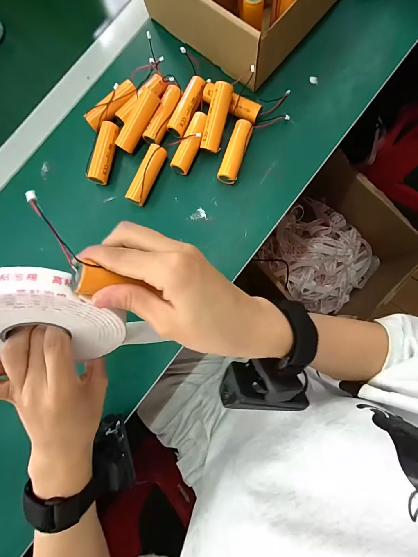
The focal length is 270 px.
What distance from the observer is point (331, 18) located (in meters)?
0.34

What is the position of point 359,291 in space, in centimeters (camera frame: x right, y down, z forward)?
(46.6, 3.8, 83.1)

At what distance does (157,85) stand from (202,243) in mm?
192

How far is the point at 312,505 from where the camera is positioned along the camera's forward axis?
19.0 centimetres

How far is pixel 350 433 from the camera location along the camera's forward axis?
0.20 meters

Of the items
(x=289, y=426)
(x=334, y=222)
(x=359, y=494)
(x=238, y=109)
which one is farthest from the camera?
(x=334, y=222)

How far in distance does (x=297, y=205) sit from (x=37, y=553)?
2.990 feet

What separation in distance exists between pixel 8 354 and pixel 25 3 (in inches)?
25.14

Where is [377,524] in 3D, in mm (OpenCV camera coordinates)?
(98, 143, 161)

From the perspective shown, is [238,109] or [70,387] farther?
[238,109]

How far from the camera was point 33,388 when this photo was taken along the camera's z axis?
20.1cm

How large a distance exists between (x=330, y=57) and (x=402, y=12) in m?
0.12

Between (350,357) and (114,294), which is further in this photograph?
(350,357)

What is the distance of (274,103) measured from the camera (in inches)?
12.84

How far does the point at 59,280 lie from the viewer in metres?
0.18

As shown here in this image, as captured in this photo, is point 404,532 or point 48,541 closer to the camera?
point 404,532

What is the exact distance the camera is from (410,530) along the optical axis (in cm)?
15.2

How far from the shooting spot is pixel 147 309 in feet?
0.57

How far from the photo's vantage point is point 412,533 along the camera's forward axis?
0.495ft

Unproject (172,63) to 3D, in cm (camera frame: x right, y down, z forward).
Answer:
(-4.8, -28.7, 35.2)

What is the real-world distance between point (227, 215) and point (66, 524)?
0.32 meters

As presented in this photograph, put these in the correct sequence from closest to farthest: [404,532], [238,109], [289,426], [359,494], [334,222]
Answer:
1. [404,532]
2. [359,494]
3. [289,426]
4. [238,109]
5. [334,222]

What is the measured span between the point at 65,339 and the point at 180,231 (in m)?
0.17
